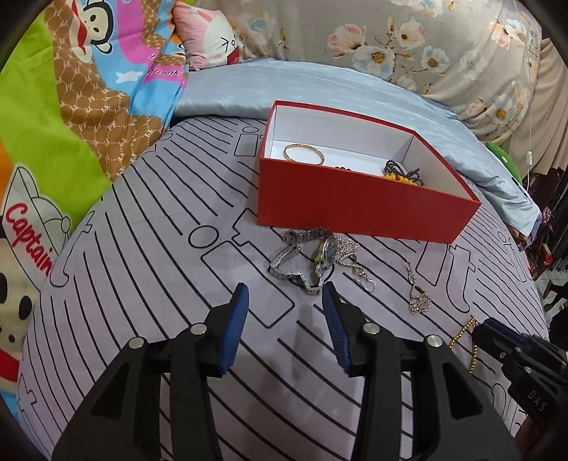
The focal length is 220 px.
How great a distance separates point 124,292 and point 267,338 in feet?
0.369

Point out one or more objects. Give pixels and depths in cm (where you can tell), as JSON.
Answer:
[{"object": "light blue quilt", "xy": [319, 85], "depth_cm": 52.8}, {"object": "red box", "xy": [355, 205], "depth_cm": 16.9}, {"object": "gold bangle", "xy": [303, 153]}, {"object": "cartoon monkey blanket", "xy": [70, 106]}]

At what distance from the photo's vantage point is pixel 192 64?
591 millimetres

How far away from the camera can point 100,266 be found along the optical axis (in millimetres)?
135

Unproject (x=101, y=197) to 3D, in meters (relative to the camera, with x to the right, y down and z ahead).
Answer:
(-0.216, -0.039, 0.189)

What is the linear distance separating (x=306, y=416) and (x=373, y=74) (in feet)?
4.183

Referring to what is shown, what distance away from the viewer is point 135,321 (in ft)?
0.382

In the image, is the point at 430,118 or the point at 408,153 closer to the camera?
the point at 408,153

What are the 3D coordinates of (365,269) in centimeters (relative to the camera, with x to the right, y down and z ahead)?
(6.8, 3.3, 17.2)

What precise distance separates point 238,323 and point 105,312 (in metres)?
0.116

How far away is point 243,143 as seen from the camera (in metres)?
0.291

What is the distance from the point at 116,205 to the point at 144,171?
0.209 feet

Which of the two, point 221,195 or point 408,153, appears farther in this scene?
point 408,153

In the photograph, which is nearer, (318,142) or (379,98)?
(318,142)

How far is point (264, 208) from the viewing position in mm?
175

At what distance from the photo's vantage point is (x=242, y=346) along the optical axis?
0.122 metres

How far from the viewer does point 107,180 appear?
0.243m

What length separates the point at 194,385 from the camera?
0.048m
